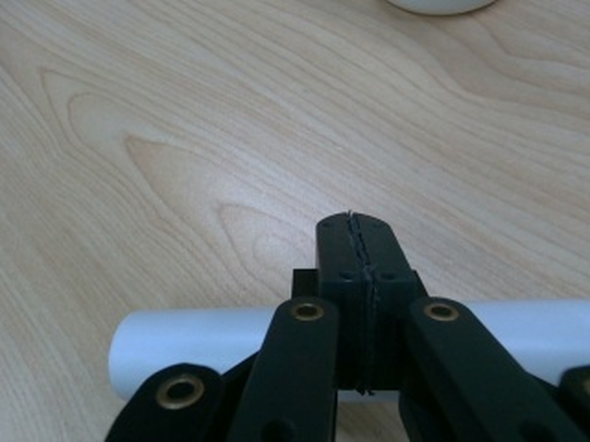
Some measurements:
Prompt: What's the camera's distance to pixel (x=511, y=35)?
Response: Around 15.6cm

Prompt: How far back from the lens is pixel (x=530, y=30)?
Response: Around 15.5cm

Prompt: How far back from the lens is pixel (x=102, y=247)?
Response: Around 15.1cm

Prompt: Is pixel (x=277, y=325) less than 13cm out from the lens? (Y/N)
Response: Y

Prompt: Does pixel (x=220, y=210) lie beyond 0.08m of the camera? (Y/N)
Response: Y

